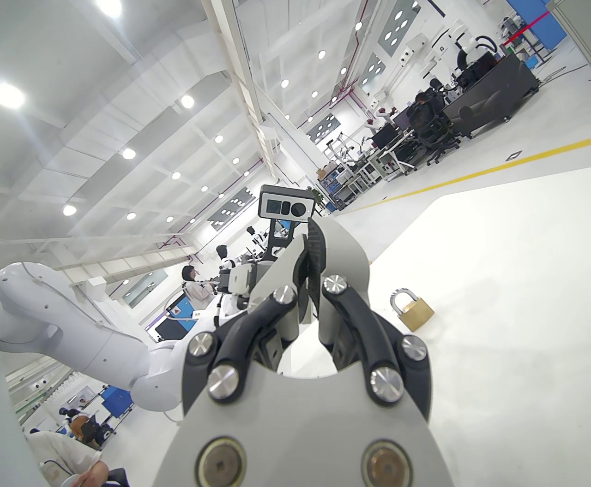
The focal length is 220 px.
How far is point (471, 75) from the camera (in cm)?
284.7
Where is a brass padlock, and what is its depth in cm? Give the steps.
Location: (417, 311)
Edges: (398, 317), (419, 298)
Apparent size = √((419 − 398)² + (317 − 298)²) = 28 px
True size ≈ 4.1 cm
Depth = focal length × true size / apparent size = 220 × 4.1 / 28 = 32.2 cm
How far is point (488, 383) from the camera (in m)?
0.184
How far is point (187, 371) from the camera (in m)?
0.063
